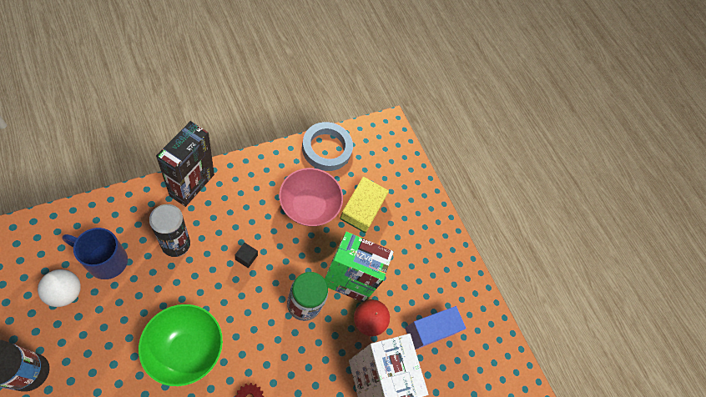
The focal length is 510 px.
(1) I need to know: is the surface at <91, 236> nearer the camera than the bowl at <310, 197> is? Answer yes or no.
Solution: yes
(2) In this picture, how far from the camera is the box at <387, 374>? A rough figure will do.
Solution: approximately 75 centimeters
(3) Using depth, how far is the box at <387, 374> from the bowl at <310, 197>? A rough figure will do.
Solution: approximately 43 centimeters
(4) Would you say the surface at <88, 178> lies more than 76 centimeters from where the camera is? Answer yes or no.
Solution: yes
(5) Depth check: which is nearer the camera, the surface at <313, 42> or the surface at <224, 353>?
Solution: the surface at <224, 353>
